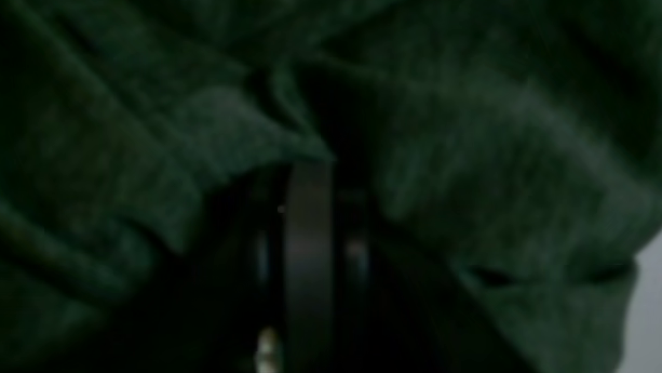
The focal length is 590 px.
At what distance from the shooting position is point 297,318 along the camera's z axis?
9.2cm

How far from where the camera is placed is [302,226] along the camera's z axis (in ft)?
0.307

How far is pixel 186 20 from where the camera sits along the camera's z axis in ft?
0.425

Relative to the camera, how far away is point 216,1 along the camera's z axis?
12.9 centimetres

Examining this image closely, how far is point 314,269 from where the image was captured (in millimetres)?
92

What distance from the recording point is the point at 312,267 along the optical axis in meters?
0.092

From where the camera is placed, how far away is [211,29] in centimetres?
12.9

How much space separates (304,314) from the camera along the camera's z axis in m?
0.092
